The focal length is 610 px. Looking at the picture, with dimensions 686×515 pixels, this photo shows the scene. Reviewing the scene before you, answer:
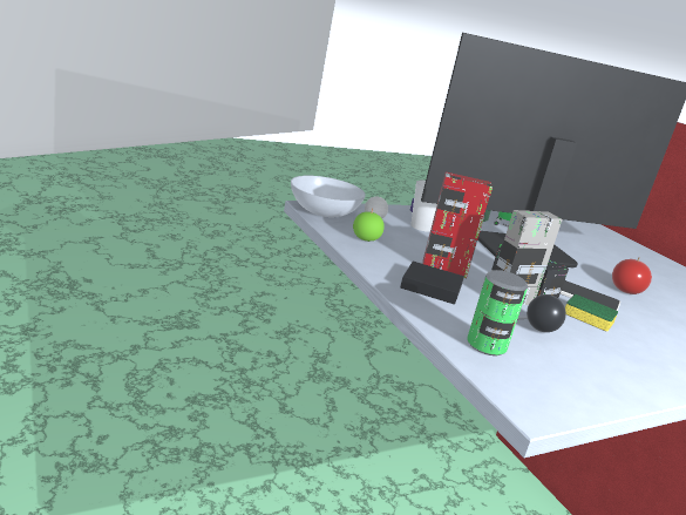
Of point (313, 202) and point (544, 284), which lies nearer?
point (544, 284)

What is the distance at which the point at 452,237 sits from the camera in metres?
1.207

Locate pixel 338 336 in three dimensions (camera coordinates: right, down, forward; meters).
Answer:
(-0.019, 0.351, 2.756)

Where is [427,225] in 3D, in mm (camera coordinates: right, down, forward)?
(202, -75, 1455)

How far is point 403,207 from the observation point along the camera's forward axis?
5.303ft

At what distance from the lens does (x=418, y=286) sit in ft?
3.665

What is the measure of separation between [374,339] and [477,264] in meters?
1.515

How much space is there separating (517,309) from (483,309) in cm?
5.1

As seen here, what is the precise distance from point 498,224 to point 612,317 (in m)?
0.559

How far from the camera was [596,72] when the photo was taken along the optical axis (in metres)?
1.316

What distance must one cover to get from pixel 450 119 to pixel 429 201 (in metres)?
0.186

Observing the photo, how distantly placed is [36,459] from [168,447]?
0.356 metres

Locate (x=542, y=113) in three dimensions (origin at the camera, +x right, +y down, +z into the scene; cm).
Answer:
(44.0, -31.8, 133.0)

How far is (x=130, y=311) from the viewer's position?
262.9 centimetres

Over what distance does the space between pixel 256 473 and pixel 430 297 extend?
1062 mm

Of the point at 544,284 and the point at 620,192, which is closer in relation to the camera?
the point at 544,284

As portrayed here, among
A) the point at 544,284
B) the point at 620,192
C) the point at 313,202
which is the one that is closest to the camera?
the point at 544,284

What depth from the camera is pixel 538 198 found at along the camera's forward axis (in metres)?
1.386

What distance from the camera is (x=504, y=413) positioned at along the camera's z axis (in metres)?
0.815

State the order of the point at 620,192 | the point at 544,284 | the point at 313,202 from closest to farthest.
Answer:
the point at 544,284, the point at 313,202, the point at 620,192

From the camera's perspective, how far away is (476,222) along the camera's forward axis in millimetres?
1189

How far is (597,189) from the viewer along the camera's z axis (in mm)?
1440
